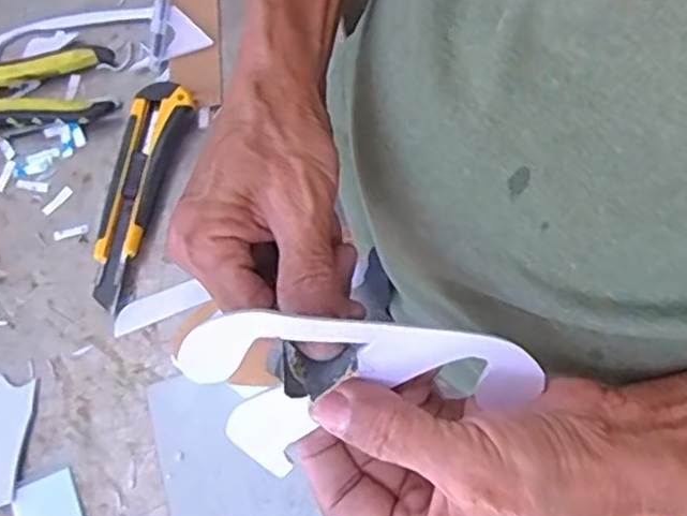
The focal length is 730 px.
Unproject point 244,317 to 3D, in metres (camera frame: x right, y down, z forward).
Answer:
(-0.036, 0.021, 0.264)

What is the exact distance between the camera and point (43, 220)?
1.717ft

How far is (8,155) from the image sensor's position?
54.0cm

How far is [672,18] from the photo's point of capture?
216 millimetres

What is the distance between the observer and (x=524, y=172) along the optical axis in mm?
265

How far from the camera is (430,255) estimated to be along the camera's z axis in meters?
0.312

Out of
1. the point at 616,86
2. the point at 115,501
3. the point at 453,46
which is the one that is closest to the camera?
the point at 616,86

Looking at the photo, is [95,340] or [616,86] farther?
[95,340]

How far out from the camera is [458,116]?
0.273 metres

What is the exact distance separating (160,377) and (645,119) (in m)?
0.350

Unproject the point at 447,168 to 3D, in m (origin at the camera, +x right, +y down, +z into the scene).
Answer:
(0.040, -0.034, 0.284)

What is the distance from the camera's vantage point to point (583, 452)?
24.9 centimetres

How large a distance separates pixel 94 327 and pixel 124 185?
10.1cm

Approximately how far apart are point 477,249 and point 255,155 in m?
0.094

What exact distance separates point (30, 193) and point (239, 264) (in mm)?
312

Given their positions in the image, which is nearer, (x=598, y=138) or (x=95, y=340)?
(x=598, y=138)

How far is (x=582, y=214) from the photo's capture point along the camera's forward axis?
258mm

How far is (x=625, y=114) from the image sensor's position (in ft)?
0.794

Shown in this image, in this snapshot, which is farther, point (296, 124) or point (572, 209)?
point (296, 124)

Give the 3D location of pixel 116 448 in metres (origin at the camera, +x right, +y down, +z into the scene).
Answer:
(-0.146, 0.123, 0.470)

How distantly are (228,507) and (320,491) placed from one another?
196mm

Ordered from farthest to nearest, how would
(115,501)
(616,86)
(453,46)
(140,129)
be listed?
(140,129) > (115,501) > (453,46) > (616,86)

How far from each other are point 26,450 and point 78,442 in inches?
1.35
